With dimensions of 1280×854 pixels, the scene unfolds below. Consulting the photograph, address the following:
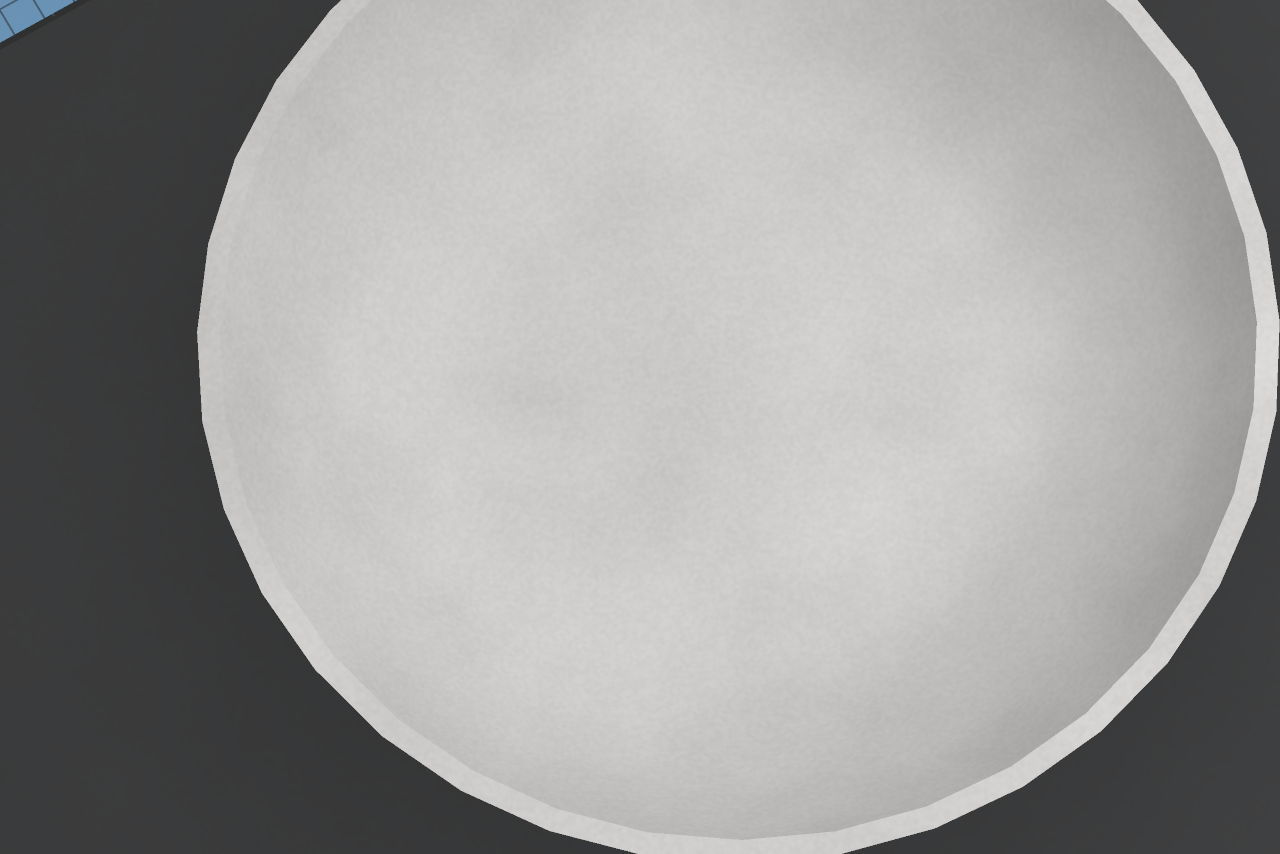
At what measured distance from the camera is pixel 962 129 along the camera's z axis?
0.520 m

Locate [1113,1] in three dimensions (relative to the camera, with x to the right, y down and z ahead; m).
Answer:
(0.064, -0.058, 0.504)

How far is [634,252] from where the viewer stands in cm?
52.0

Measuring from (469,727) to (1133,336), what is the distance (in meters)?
0.106

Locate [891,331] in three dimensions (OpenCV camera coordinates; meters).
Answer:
(0.035, -0.013, 0.516)

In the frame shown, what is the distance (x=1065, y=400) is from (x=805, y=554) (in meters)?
0.042

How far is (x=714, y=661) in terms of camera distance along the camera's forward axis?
0.502m

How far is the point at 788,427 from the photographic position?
51.2cm

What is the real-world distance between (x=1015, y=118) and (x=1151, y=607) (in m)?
0.076

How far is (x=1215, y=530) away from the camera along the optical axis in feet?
1.584

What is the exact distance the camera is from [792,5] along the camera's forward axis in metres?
0.522

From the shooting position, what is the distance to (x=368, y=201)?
0.513 metres

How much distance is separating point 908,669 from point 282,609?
0.277 feet

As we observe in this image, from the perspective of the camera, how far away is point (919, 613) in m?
0.503

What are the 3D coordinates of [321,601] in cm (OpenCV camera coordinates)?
(-4.2, 2.3, 48.7)

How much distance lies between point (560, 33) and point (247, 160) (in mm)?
51

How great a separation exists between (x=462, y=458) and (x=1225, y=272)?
107 millimetres

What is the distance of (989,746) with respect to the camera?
481mm
